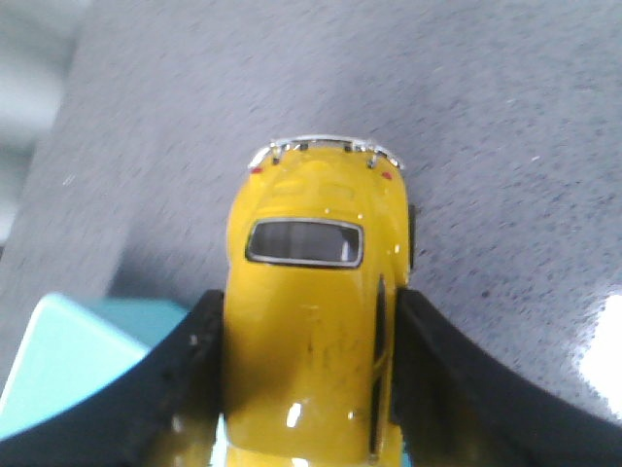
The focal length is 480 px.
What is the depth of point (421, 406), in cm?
8.9
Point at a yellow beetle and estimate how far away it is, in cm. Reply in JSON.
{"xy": [321, 233], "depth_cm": 9.8}
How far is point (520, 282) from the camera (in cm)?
27.9
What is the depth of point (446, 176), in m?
0.302
